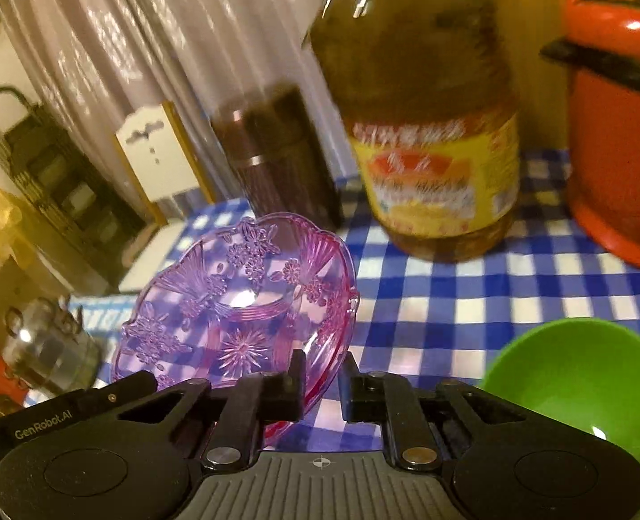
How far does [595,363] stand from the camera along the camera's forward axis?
0.515 ft

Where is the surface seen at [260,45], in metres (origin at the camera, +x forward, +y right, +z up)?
(1.098, -0.231, 0.842)

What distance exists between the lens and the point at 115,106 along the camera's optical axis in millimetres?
1344

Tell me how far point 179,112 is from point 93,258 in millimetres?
1066

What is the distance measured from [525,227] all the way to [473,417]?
0.329m

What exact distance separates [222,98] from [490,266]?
53.51 inches

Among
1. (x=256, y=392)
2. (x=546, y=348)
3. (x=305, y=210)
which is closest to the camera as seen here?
(x=256, y=392)

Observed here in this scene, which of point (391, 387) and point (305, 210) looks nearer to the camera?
point (391, 387)

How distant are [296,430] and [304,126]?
304 millimetres

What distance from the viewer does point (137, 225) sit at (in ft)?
6.600

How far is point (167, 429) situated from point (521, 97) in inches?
18.96

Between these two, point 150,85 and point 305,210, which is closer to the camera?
point 305,210

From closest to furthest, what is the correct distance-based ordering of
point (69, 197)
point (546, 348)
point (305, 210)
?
point (546, 348) < point (305, 210) < point (69, 197)

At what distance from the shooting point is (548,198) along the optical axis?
0.337 m

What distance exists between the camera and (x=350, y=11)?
0.651 ft

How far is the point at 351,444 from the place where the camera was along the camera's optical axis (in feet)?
0.768

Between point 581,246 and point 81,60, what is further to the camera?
point 81,60

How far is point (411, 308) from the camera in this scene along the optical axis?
1.011 ft

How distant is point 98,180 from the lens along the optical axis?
5.822 feet

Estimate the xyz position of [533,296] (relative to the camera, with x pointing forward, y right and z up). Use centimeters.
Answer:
(26.4, 19.8, -3.1)

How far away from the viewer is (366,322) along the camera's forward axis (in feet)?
1.038

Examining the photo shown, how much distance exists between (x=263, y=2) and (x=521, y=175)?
1.144 meters

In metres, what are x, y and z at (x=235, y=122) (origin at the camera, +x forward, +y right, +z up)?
(0.328, -0.090, 0.147)
